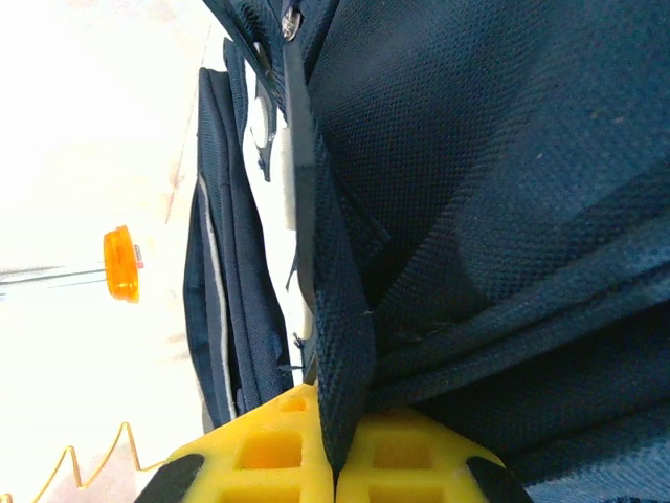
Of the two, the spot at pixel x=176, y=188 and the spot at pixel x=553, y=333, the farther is the spot at pixel x=176, y=188.
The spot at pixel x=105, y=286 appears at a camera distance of 75.0 centimeters.
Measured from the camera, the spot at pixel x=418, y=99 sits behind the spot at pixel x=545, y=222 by 3.1 centimeters.
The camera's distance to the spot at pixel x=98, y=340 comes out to 70.2 centimeters.
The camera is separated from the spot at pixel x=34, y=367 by 63.9 centimeters.
